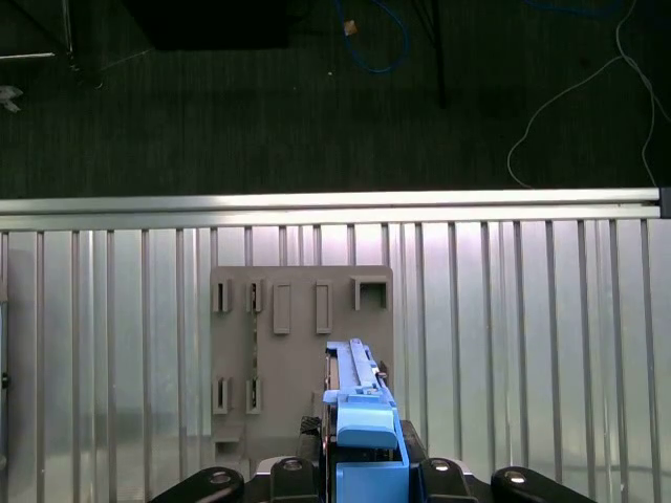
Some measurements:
how far is it the grey holder plate at (x=302, y=361) to pixel (x=64, y=224)
Give it in metres. Format: JSON
Answer:
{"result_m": 0.313}
Check which of the grey holder plate at (x=302, y=361) and pixel (x=604, y=131) is farther from the camera. Format: JSON
Answer:
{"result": "pixel (x=604, y=131)"}
What's the depth of pixel (x=398, y=469) in this frame? Give it in metres. Format: JSON
Answer:
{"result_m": 0.112}
Report the depth difference of pixel (x=89, y=133) with respect to pixel (x=73, y=287). Give it in metres. Format: JSON
Answer:
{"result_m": 0.792}
What's the camera depth reading for pixel (x=584, y=385)? Give it in metres. Format: JSON
Answer:
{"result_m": 0.495}
